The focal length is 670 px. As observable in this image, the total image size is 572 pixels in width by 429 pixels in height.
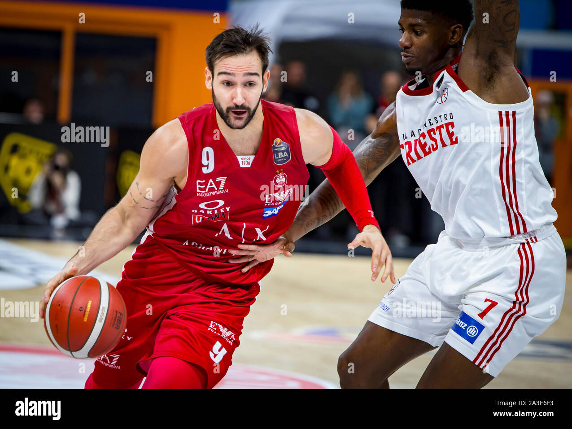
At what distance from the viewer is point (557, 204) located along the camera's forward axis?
1383 centimetres

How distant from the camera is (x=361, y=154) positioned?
12.3 feet

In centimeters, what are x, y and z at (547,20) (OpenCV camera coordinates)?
(543, -401, 1394)

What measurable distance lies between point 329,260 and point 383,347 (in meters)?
6.92

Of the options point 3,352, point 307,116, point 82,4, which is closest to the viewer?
point 307,116

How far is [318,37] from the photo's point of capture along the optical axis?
1381cm

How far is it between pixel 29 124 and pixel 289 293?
5217mm

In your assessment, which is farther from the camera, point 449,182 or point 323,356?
point 323,356

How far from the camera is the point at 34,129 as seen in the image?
405 inches

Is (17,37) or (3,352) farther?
(17,37)

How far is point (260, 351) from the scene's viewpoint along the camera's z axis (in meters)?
5.52

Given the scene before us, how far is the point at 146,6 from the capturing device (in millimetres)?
13400

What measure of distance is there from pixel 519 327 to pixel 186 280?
1565 millimetres

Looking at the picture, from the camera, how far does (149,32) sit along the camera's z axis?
13.6m

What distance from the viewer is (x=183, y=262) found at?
335 cm

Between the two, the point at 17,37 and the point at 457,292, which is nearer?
the point at 457,292

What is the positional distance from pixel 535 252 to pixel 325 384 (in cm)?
220

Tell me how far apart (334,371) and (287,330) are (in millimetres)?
1231

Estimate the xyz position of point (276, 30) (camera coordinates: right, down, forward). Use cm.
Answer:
(-20, -374, 1366)

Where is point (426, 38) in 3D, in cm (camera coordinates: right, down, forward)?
(67, -84, 322)

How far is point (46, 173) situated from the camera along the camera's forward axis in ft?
33.1

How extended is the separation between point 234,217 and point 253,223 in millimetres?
108

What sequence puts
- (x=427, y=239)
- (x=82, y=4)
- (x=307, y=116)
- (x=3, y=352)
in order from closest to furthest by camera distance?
1. (x=307, y=116)
2. (x=3, y=352)
3. (x=427, y=239)
4. (x=82, y=4)
